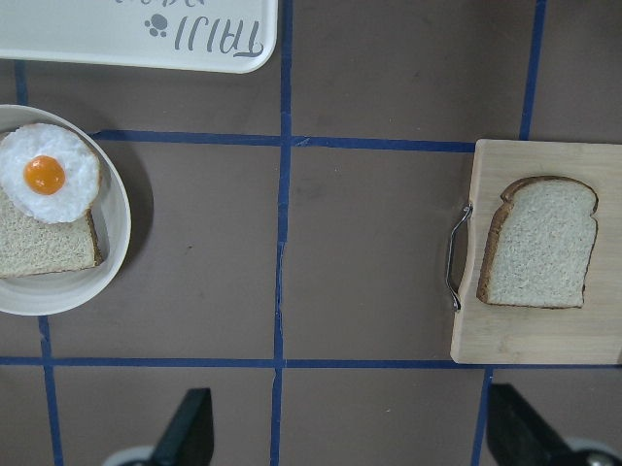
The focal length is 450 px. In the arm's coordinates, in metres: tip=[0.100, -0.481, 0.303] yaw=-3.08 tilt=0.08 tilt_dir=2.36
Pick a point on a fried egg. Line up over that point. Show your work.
Fried egg: at (49, 169)
Going straight down, the gripper lands at: (309, 239)
Error right in the image ~ -0.232 m
Error up in the image ~ 0.077 m
Image right, in the arm's axes = (cos(yaw), sin(yaw)) = (cos(-3.08), sin(-3.08)) = (-0.998, -0.062)
Image up, in the arm's axes = (-sin(yaw), cos(yaw)) = (0.062, -0.998)
Move = error right * image right + error up * image up = -0.232 * (-0.998, -0.062) + 0.077 * (0.062, -0.998) = (0.236, -0.062) m
Goal = tip + move = (0.100, -0.481) + (0.236, -0.062) = (0.336, -0.543) m
Distance to move = sqrt(0.236**2 + (-0.062)**2) = 0.244 m
Lined up to begin with (within 0.02 m)? 0.244 >= 0.02, so no
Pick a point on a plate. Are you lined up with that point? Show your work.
Plate: at (49, 293)
Going straight down, the gripper lands at: (309, 239)
Error right in the image ~ -0.258 m
Error up in the image ~ -0.044 m
Image right, in the arm's axes = (cos(yaw), sin(yaw)) = (cos(-3.08), sin(-3.08)) = (-0.998, -0.062)
Image up, in the arm's axes = (-sin(yaw), cos(yaw)) = (0.062, -0.998)
Move = error right * image right + error up * image up = -0.258 * (-0.998, -0.062) + (-0.044) * (0.062, -0.998) = (0.255, 0.060) m
Goal = tip + move = (0.100, -0.481) + (0.255, 0.060) = (0.355, -0.421) m
Distance to move = sqrt(0.255**2 + 0.060**2) = 0.262 m
Lined up (within 0.02 m)? 0.262 >= 0.02, so no
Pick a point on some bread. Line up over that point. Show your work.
Bread: at (542, 227)
Going straight down, the gripper lands at: (309, 239)
Error right in the image ~ 0.228 m
Error up in the image ~ 0.009 m
Image right, in the arm's axes = (cos(yaw), sin(yaw)) = (cos(-3.08), sin(-3.08)) = (-0.998, -0.062)
Image up, in the arm's axes = (-sin(yaw), cos(yaw)) = (0.062, -0.998)
Move = error right * image right + error up * image up = 0.228 * (-0.998, -0.062) + 0.009 * (0.062, -0.998) = (-0.227, -0.023) m
Goal = tip + move = (0.100, -0.481) + (-0.227, -0.023) = (-0.127, -0.504) m
Distance to move = sqrt((-0.227)**2 + (-0.023)**2) = 0.228 m
Lined up to begin with (within 0.02 m)? 0.228 >= 0.02, so no
